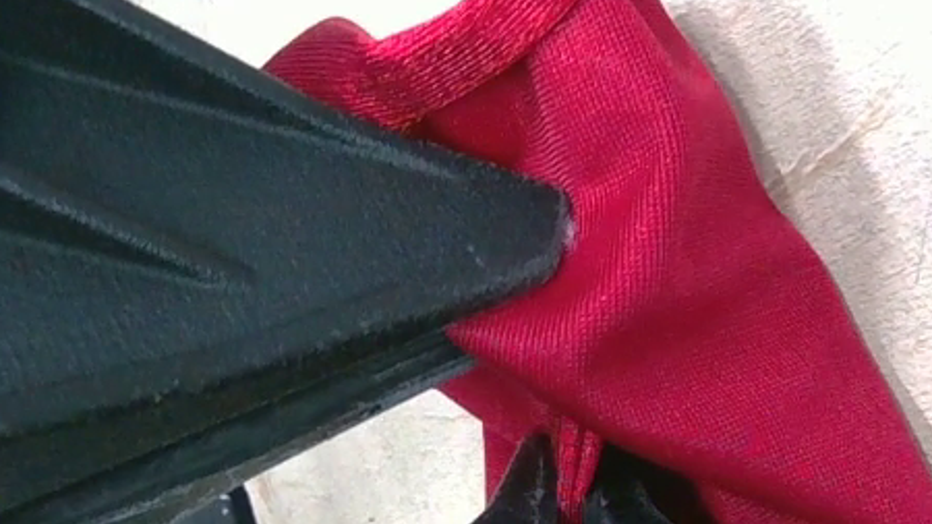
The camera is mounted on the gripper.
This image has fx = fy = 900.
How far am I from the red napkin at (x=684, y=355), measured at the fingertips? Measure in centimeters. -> Around 5.2cm to the red napkin at (x=684, y=355).
